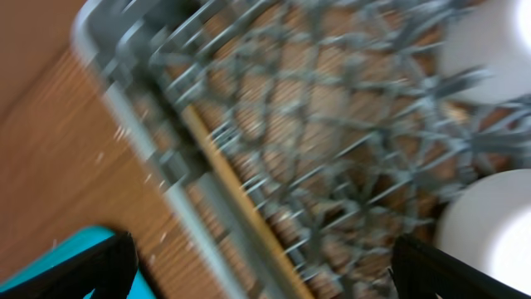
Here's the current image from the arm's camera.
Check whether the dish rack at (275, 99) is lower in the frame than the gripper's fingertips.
No.
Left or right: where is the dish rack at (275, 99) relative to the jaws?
Right, that's it.
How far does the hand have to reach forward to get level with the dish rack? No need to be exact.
Estimated 206 mm.
